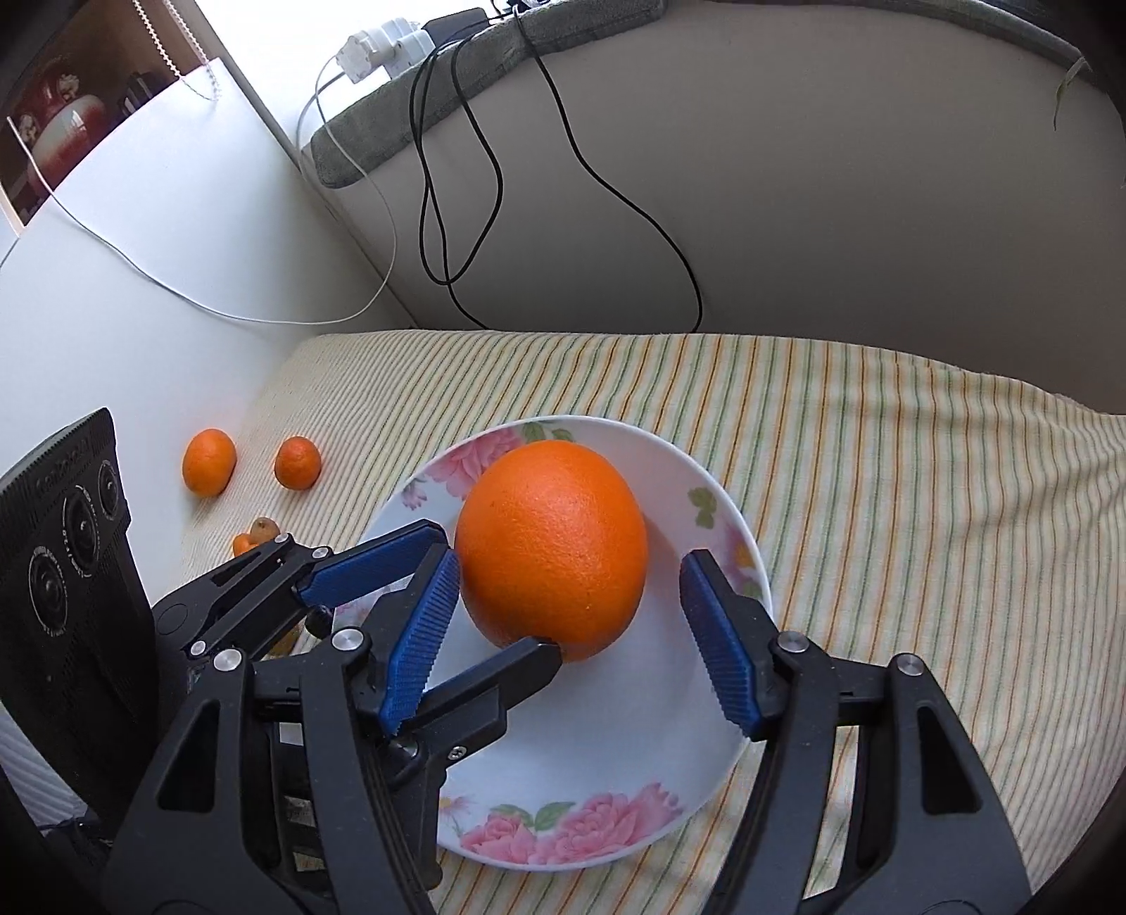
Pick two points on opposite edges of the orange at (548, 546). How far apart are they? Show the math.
Real span ≈ 5.9 cm
Edges: (456, 525), (647, 569)
Apparent span = √((647 − 456)² + (569 − 525)²) = 196 px
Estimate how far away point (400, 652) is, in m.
0.072
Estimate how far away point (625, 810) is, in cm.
9.7
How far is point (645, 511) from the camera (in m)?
0.158
